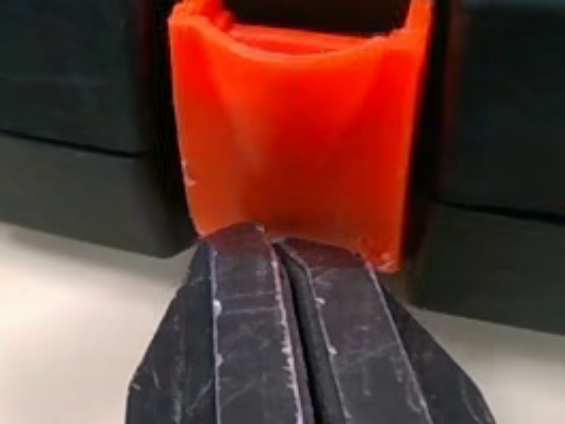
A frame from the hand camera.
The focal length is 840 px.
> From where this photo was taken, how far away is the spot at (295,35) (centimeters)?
Depth: 9.3 cm.
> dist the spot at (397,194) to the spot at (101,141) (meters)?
About 0.037 m.
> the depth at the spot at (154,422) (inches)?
It's roughly 2.6 in from the lens.
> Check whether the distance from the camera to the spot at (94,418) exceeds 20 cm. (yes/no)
No.
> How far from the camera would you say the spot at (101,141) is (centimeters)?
Close to 10.4 cm.
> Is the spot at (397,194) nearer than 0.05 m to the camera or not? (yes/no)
No.
